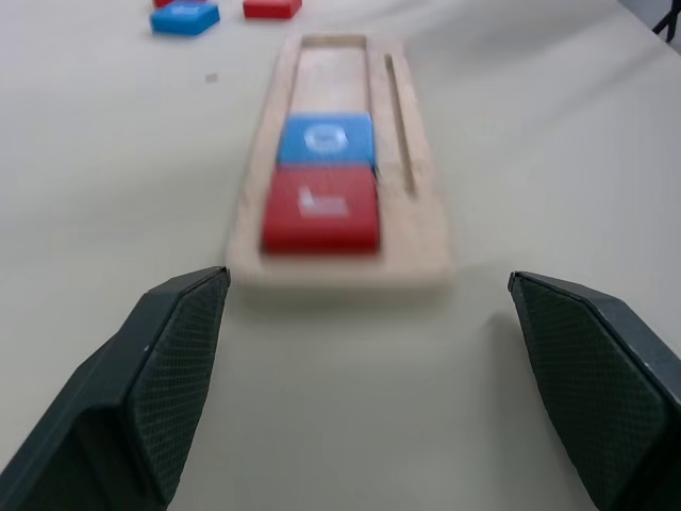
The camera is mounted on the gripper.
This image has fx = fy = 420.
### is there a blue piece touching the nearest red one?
Yes, right behind it.

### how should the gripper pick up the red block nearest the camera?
Grip it gently by its exposed sides and lift straight up so the blue block next to it isn't disturbed.

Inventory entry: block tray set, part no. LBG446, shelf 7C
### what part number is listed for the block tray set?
The part number listed is LBG446.

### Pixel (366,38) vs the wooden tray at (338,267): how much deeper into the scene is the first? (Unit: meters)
About 0.102 m.

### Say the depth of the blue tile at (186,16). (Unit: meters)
Roughly 0.234 m from the viewpoint.

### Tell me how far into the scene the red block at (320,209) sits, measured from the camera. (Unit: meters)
Estimated at 0.105 m.

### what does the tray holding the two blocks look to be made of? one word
Wood

